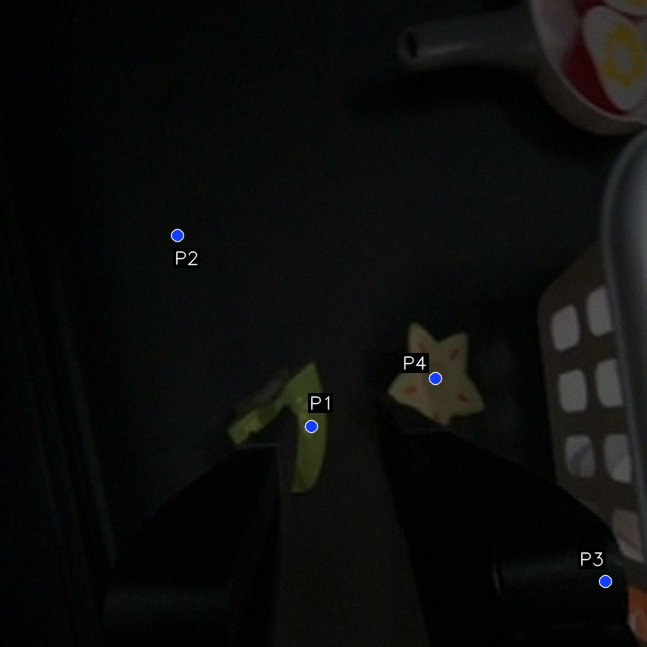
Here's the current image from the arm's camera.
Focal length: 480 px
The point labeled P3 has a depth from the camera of 7.0 cm.
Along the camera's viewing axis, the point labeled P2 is 25.3 cm out.
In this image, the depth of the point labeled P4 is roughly 23.1 cm.
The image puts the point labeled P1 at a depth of 22.4 cm.
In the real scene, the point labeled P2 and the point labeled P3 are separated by 22.8 cm, point to point.
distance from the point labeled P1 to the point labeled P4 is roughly 6.3 cm
